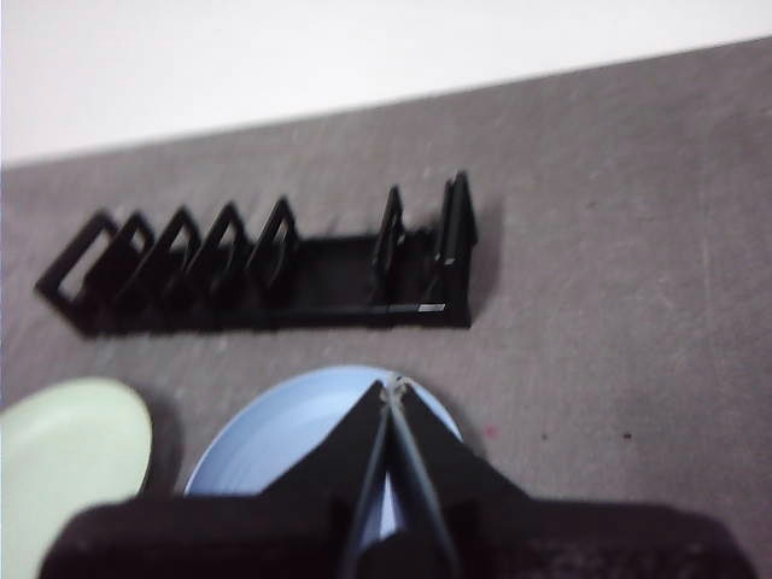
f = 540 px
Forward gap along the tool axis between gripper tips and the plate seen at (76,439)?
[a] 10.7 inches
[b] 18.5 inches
a
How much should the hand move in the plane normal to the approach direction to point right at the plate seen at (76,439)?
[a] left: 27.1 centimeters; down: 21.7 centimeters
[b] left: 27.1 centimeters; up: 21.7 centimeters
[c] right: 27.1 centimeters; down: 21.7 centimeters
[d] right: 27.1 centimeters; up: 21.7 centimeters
a
